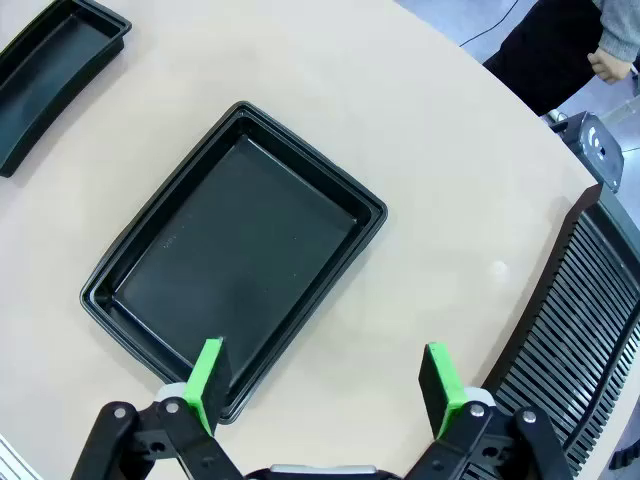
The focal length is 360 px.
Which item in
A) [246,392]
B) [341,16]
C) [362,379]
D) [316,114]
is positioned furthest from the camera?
[341,16]

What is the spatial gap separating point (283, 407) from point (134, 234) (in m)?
0.17

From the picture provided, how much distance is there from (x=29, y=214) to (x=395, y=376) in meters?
0.34

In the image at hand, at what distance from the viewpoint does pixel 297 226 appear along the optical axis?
0.27 metres

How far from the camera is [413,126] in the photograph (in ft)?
0.99

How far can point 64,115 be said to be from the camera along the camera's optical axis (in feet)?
0.83

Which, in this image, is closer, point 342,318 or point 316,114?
point 342,318

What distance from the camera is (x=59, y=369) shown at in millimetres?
221

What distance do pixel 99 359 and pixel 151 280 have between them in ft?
0.26

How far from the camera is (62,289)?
0.23 meters

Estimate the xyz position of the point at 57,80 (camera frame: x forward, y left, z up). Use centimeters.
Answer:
(25.2, 25.8, 16.5)

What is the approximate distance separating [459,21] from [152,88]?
1763 mm

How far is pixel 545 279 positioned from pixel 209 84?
35.4 cm

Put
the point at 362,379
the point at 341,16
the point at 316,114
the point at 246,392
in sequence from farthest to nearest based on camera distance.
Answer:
the point at 341,16 → the point at 316,114 → the point at 362,379 → the point at 246,392

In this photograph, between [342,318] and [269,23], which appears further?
[269,23]

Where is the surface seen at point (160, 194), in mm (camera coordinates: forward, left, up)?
(228, 111, 38)

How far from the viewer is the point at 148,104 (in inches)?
10.48

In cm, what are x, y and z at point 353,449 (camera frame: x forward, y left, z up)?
(25.0, -2.6, -15.7)

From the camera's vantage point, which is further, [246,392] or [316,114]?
[316,114]

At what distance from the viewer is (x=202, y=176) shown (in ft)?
0.84

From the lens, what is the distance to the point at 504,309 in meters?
0.29

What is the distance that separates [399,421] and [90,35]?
0.47 metres

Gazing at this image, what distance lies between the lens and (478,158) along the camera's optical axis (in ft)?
1.01
